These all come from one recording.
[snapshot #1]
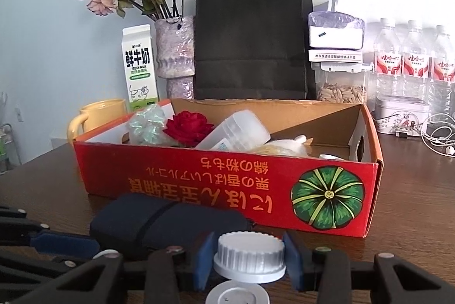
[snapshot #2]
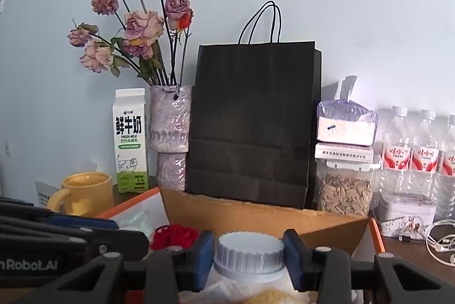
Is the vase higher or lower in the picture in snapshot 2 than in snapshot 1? lower
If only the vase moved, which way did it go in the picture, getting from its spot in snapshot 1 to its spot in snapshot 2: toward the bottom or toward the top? toward the bottom
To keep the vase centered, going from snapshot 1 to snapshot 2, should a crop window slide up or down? down
